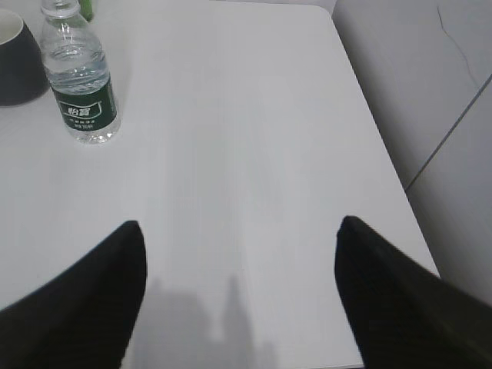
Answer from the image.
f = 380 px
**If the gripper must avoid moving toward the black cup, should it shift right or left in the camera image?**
right

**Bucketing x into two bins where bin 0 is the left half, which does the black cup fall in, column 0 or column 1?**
column 0

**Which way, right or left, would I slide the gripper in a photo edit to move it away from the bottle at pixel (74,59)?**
right

